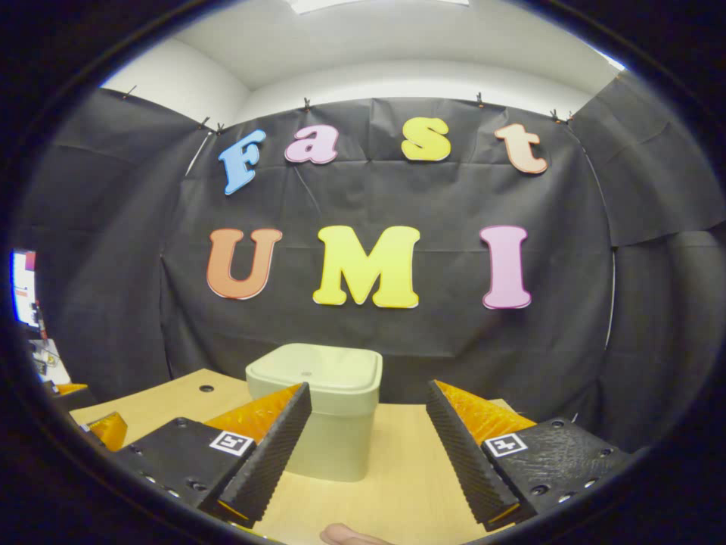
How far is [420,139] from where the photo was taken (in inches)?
31.56

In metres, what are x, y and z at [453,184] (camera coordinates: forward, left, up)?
(0.776, -0.323, 0.366)

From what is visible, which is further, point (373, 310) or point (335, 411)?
point (373, 310)

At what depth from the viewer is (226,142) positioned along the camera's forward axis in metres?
0.95

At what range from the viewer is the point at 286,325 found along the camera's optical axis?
31.50 inches

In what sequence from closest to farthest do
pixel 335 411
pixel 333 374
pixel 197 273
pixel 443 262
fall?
pixel 335 411, pixel 333 374, pixel 443 262, pixel 197 273

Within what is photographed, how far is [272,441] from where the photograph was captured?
7.2cm

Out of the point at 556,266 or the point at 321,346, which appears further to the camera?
the point at 556,266

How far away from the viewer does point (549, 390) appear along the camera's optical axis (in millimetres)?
571

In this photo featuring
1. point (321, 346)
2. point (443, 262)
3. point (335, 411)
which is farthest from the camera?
point (443, 262)

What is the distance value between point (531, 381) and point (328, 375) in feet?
2.45

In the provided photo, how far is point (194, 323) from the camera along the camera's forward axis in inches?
31.65

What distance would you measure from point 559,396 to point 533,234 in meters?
0.70

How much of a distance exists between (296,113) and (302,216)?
0.70 m

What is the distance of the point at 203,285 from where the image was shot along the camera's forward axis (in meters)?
0.82

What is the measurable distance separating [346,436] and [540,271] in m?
0.75

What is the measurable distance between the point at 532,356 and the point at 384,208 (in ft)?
2.60

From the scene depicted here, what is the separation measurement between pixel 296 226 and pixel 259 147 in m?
0.56

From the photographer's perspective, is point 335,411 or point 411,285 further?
point 411,285

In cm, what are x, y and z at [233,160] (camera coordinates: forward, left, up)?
(93.0, 64.0, 62.2)

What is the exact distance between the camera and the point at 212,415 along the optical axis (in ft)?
1.56

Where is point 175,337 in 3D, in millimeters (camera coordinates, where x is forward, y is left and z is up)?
(795, 848, -316)

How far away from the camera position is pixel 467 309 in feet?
2.31
